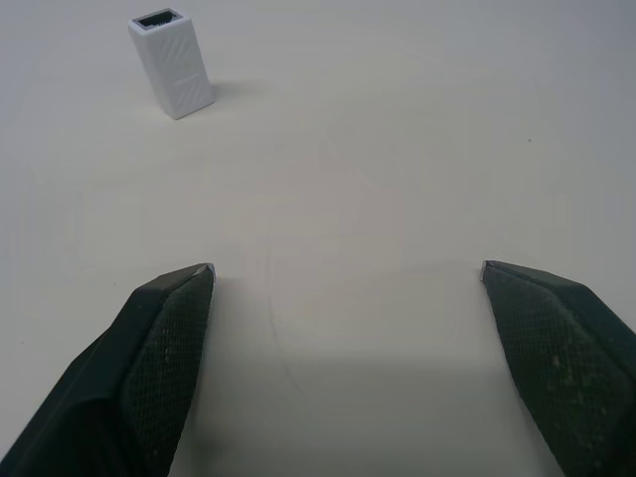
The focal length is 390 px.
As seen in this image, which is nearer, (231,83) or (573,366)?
(573,366)

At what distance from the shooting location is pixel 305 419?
0.283ft

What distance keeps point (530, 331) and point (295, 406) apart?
0.172 feet

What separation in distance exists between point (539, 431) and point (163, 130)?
6.34 inches

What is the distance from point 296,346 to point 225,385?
0.062 ft

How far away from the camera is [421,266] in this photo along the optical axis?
10.8 cm

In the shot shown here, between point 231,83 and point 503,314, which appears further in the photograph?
point 231,83

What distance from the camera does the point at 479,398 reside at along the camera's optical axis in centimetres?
8.8

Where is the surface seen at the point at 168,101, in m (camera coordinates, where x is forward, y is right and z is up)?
(0.156, -0.060, 0.056)

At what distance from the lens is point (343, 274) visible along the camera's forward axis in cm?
10.8

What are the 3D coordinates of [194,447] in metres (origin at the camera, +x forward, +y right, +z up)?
(0.084, -0.027, -0.045)

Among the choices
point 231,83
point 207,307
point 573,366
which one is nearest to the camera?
point 573,366

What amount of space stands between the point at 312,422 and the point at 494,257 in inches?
2.59

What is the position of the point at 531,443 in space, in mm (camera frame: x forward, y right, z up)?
(84, 46, -44)

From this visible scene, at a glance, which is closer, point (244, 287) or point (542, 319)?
point (542, 319)

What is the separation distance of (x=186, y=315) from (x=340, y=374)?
3.8 cm

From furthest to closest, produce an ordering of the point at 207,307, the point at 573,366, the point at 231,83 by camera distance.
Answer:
1. the point at 231,83
2. the point at 207,307
3. the point at 573,366

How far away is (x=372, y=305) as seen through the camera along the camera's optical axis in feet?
0.334

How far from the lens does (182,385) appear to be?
7.7 centimetres

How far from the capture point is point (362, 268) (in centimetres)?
10.9

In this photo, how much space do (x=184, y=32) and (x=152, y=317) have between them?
0.121m

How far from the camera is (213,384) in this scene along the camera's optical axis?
92mm

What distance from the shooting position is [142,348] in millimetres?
62
